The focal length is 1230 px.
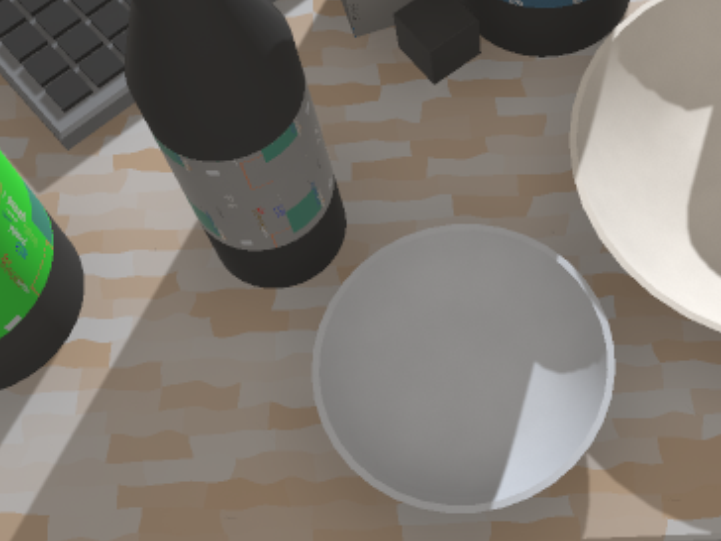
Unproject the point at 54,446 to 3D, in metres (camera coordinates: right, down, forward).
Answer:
(-0.126, 0.072, 0.532)

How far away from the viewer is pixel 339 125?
579 mm

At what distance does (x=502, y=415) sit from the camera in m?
0.51

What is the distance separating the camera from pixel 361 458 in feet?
1.61

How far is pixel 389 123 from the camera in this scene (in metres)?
0.58

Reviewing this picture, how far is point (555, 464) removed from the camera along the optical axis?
48.1cm

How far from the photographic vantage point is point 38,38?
1.962 ft

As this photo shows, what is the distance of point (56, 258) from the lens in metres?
0.53

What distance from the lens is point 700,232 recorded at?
1.736 ft

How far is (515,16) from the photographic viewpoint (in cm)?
55.6
